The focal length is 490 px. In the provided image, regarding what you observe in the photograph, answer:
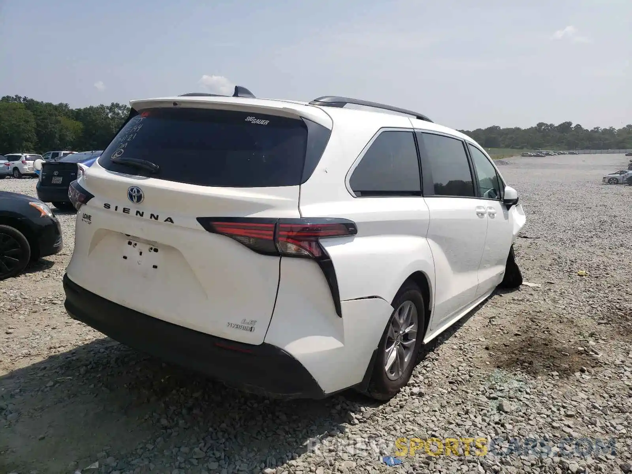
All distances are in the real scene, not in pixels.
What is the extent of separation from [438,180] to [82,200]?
8.21 feet

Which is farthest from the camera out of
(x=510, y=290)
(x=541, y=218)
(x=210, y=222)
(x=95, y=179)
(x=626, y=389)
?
(x=541, y=218)

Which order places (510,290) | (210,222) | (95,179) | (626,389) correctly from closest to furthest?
(210,222) < (95,179) < (626,389) < (510,290)

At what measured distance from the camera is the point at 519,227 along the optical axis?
19.3ft

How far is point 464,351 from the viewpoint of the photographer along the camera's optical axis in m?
4.27

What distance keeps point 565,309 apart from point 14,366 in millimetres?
5277

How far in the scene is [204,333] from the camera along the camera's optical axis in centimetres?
251

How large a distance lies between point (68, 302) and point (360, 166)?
2050 mm

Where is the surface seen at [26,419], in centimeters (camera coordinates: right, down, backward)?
(-170, 108, -289)

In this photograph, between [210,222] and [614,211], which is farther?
[614,211]

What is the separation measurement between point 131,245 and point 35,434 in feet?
3.91

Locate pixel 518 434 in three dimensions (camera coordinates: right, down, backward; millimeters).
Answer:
(1258, 1226, -3057)

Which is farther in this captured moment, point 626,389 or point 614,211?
point 614,211

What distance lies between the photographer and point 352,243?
266 cm

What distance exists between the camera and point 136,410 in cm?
302

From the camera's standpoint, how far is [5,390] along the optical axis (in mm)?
3221

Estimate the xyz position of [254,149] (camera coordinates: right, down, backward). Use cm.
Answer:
(-33, -46, -260)

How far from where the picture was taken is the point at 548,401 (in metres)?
3.45

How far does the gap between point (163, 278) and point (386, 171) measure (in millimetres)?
1514

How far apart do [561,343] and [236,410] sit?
3055 mm

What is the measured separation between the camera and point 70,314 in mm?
3146

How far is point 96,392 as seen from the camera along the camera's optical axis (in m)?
3.21

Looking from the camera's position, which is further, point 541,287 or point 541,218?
point 541,218
